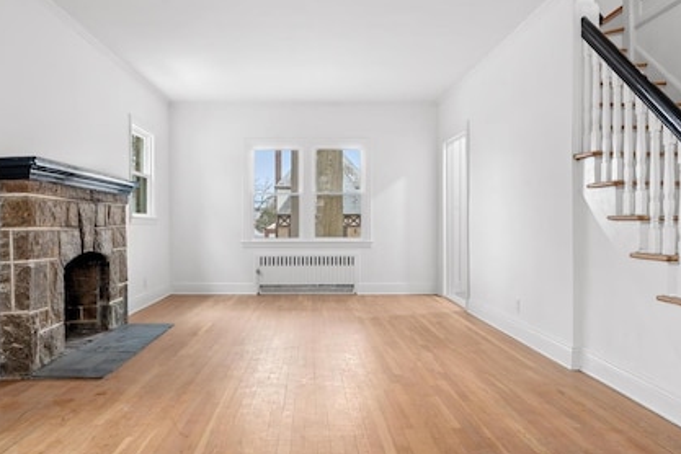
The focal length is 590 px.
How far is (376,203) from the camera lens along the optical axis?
28.1 ft

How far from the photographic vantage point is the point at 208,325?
19.0ft

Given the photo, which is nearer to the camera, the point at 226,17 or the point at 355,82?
the point at 226,17

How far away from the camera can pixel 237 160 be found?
8.46 m

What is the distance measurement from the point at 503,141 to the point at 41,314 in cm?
424

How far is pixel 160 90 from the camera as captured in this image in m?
7.70

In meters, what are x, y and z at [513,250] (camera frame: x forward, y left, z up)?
(5.48, -1.57, -0.22)

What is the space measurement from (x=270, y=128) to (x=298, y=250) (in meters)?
1.81

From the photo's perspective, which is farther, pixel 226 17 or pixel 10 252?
pixel 226 17

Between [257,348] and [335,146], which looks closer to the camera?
[257,348]

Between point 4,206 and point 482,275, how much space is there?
462 centimetres

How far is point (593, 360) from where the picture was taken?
3952 mm

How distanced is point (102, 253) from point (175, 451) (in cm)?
303

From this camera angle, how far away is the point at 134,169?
7233mm

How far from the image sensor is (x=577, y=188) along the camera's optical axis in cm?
419

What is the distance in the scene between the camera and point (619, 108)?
3662 mm

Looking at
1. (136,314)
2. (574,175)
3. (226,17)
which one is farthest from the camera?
(136,314)

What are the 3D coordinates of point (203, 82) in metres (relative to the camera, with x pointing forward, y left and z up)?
(7.19, 1.68, 1.76)

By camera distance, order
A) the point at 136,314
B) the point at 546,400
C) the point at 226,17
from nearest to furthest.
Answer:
1. the point at 546,400
2. the point at 226,17
3. the point at 136,314

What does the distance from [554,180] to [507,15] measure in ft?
4.91

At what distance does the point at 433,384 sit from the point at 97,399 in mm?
2025

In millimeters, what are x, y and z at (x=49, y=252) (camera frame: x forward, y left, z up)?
(3975, 2021, -176)

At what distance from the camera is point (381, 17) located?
500 centimetres
